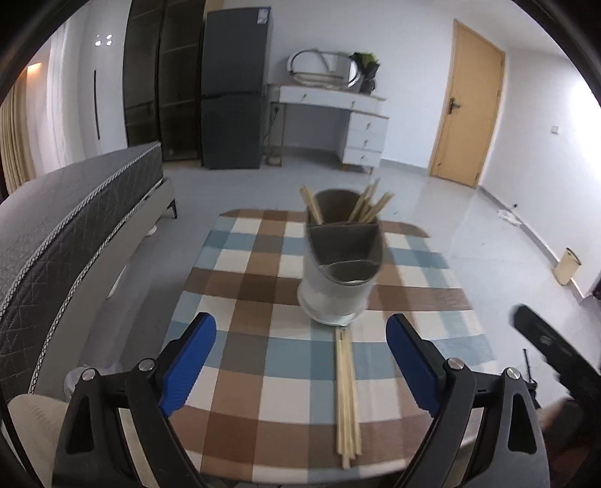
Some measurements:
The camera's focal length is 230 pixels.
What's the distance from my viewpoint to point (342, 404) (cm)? 26 cm
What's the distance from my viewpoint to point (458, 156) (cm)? 220 cm
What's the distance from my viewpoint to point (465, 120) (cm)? 187 cm
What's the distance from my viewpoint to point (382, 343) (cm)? 33 cm
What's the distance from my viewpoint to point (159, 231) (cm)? 106 cm
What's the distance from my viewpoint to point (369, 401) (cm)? 26 cm
